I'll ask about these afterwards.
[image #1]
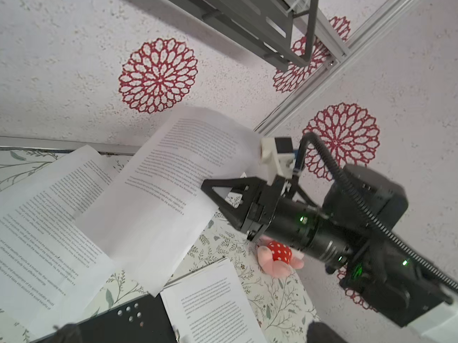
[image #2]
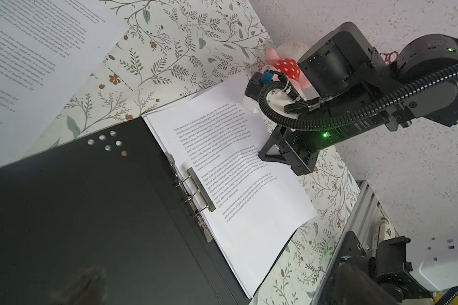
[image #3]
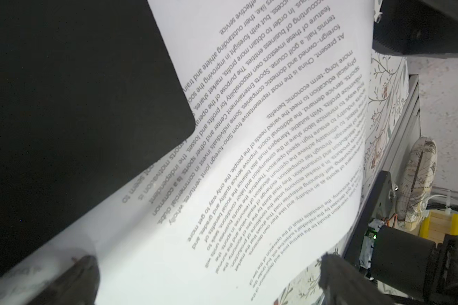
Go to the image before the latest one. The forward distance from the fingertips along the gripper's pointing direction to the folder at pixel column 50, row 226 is 13.1 cm.
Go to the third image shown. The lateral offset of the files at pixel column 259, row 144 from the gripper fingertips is 3.1 cm to the right.
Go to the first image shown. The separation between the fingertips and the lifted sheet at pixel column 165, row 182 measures 25.5 cm.
